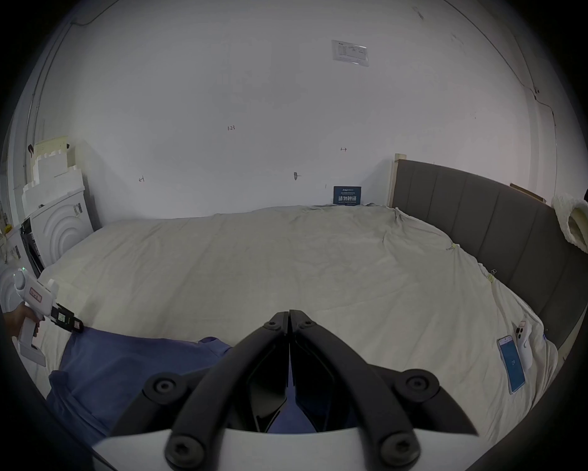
**Question:** depth of the spot at x=358, y=188
[m] Round it. Format: JSON
**Answer:** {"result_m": 1.01}

**Question:** In the actual world, the spot at x=159, y=320 is how far from the spot at x=393, y=179 (m)? Round it. Format: JSON
**Answer:** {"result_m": 1.22}

**Question:** Compute the depth of the spot at x=198, y=303 in camera coordinates. [m] Round it. Format: JSON
**Answer:** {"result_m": 0.35}

**Question:** From the viewpoint of this shot, is the spot at x=159, y=320 under 0.18 m away? Format: JSON
**Answer:** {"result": false}

